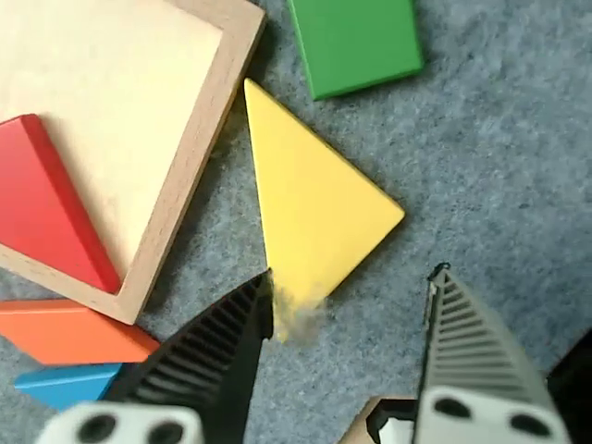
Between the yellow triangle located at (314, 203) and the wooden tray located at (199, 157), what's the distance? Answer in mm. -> 41 mm
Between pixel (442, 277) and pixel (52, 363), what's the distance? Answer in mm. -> 151 mm
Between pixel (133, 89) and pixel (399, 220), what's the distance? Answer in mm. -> 97 mm
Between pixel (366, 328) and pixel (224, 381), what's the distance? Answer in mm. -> 86 mm
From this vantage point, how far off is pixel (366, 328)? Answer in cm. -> 16.2 cm
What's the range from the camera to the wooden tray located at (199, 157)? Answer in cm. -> 13.7 cm
